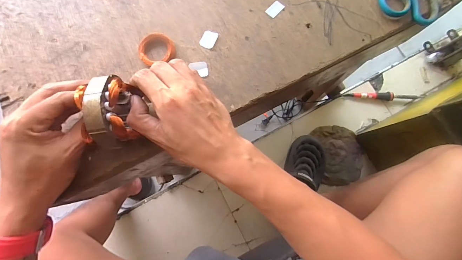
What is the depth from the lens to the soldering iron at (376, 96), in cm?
80.2
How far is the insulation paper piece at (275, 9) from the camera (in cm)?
34.8
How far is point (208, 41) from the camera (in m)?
0.333
